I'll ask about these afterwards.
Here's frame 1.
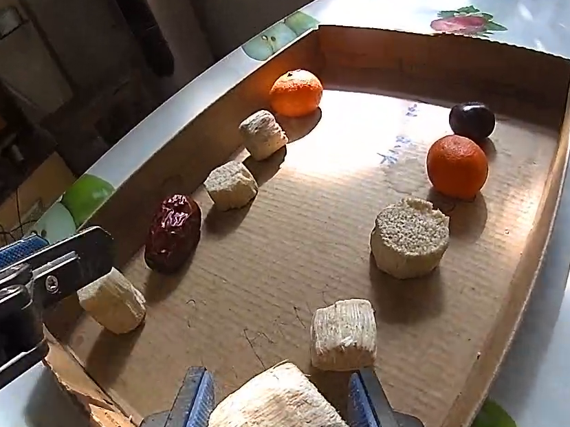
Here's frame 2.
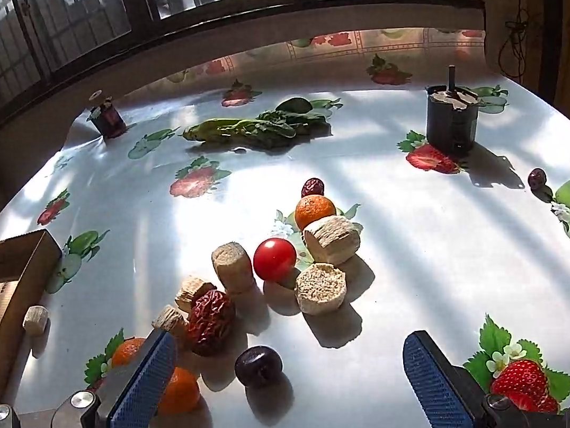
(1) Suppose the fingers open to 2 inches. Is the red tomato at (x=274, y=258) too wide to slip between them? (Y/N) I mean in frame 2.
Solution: N
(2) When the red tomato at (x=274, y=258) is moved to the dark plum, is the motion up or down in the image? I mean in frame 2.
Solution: Down
